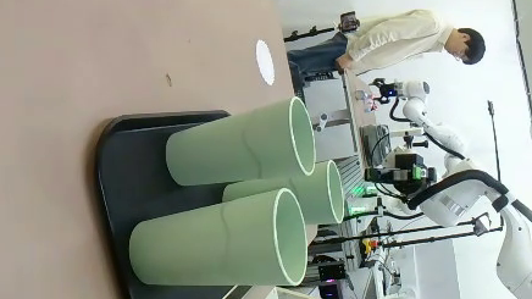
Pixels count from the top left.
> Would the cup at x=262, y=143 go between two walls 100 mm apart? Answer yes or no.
Yes.
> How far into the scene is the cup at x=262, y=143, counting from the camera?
425 mm.
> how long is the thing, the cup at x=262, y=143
165 mm.
